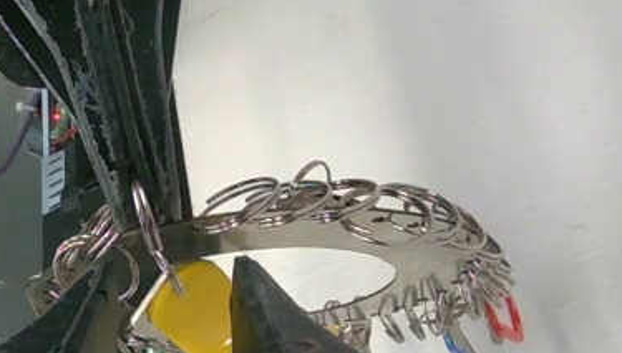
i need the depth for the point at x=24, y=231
The point at x=24, y=231 sits 59.5 centimeters from the camera.
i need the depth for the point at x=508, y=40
The point at x=508, y=40 sits 45.6 centimeters from the camera.
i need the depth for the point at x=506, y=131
The point at x=506, y=131 sits 43.6 centimeters from the camera.
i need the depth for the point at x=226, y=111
The point at x=226, y=111 sits 53.8 centimeters from the camera.
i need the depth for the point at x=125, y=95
The point at x=125, y=95 sits 14.6 centimeters from the camera.
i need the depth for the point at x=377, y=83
The point at x=377, y=83 sits 48.8 centimeters from the camera.
